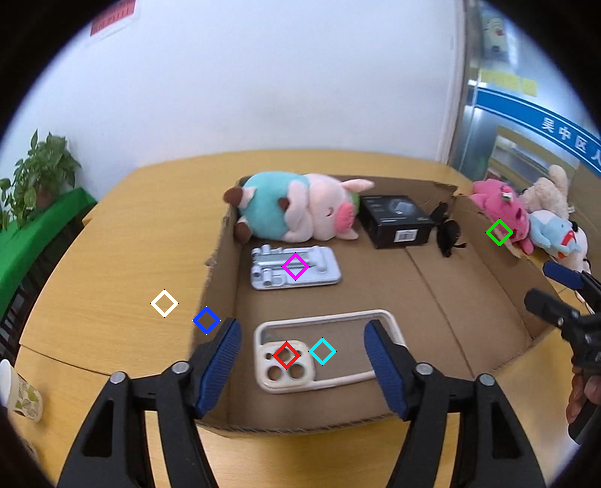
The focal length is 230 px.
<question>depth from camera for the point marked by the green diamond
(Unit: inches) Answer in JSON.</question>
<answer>{"value_in": 11.2}</answer>
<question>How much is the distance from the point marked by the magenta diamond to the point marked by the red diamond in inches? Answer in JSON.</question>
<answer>{"value_in": 4.4}</answer>
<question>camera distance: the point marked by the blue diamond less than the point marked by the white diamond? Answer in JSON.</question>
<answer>{"value": true}</answer>
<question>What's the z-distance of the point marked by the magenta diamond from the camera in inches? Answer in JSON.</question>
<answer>{"value_in": 10.9}</answer>
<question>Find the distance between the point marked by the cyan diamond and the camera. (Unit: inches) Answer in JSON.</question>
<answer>{"value_in": 8.2}</answer>
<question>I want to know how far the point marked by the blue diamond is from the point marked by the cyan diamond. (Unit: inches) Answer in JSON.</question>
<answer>{"value_in": 4.5}</answer>
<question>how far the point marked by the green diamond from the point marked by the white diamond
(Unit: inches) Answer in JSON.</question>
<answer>{"value_in": 20.1}</answer>
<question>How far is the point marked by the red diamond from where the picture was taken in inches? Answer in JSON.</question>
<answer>{"value_in": 7.8}</answer>
